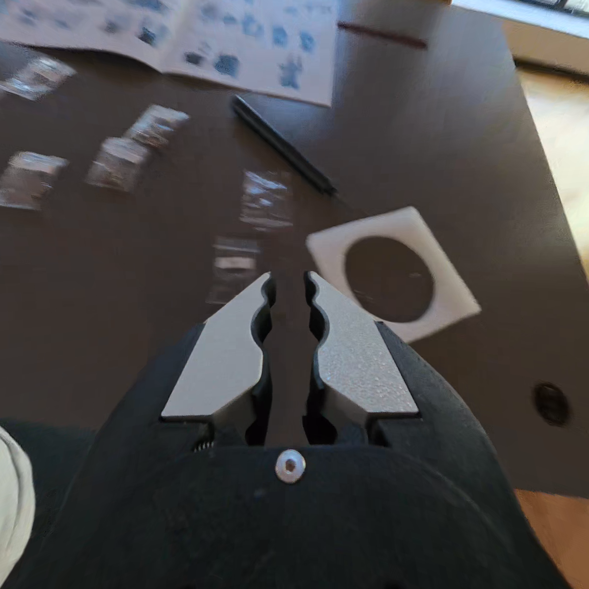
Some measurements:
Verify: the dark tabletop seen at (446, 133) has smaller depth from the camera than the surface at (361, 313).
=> nope
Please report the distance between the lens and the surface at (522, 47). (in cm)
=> 242.0 centimeters or so.
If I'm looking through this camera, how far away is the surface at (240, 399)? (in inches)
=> 2.6 inches.
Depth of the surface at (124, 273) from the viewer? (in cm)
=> That's 20.4 centimeters.
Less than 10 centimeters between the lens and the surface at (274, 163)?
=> nope
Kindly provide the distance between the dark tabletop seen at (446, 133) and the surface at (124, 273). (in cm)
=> Somewhere around 40.7 centimeters.
